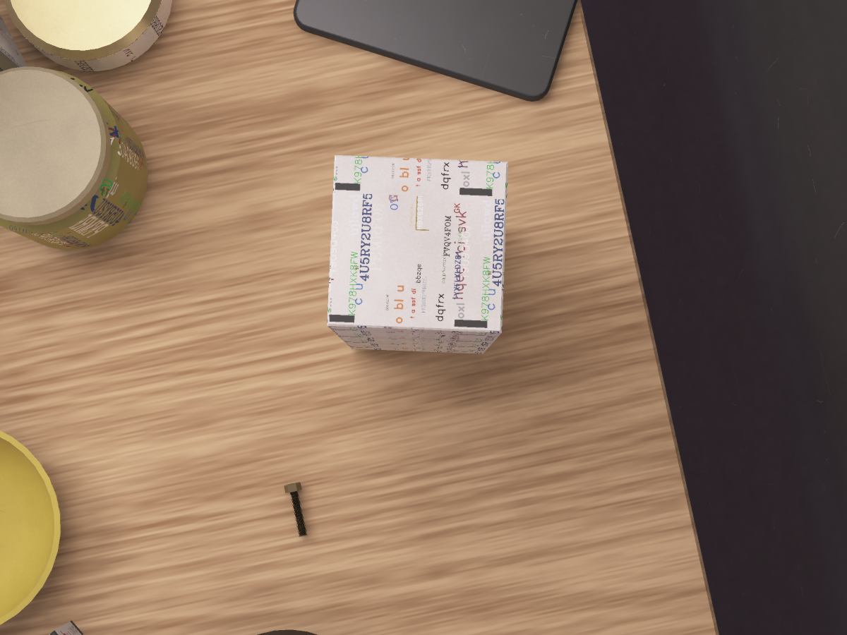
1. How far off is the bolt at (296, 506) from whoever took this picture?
About 802mm from the camera.
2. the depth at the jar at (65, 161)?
Close to 719mm.
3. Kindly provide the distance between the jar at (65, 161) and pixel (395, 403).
That's roughly 215mm.
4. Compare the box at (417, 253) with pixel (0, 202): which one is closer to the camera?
It's the box at (417, 253).
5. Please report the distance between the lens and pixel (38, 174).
Roughly 719mm from the viewpoint.
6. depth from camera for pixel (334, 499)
Its depth is about 807mm.
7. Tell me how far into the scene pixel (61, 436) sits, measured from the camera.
Close to 810mm.
